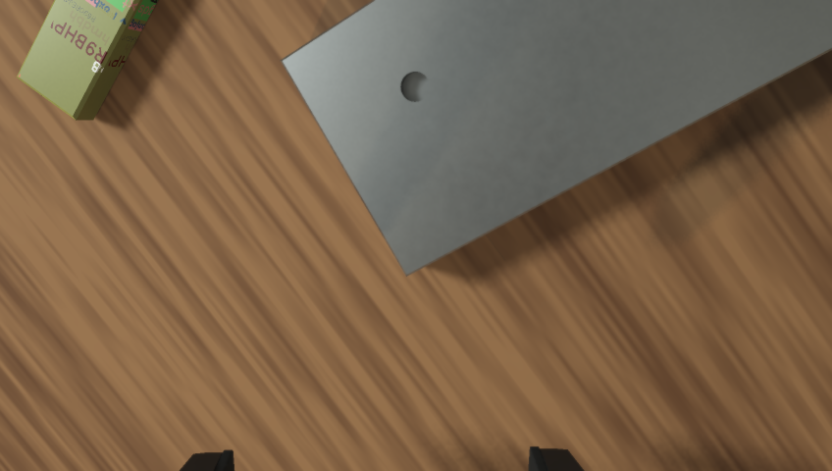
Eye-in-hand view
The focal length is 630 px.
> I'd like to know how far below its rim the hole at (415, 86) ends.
0.3 cm
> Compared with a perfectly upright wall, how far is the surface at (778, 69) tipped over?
89 deg
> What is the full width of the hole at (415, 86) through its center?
0.7 cm
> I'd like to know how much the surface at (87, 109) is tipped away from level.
89 deg
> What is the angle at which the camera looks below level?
76 deg
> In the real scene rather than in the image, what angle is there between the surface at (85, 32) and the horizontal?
0 deg
